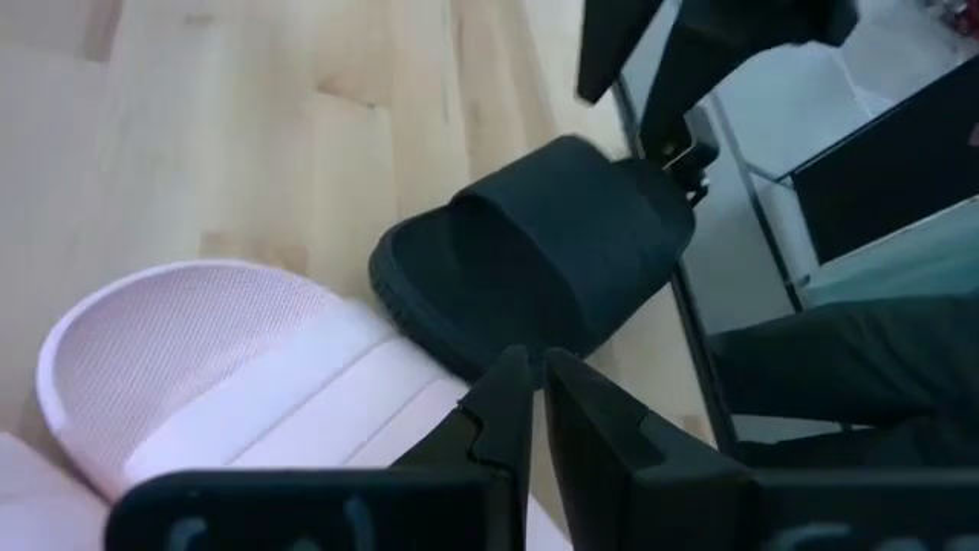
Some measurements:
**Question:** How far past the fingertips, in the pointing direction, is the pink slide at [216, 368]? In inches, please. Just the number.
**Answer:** 2.0

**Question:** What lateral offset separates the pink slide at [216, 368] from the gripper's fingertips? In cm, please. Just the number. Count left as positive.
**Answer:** 10.5

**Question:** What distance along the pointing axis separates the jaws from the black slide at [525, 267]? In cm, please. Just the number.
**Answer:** 9.8

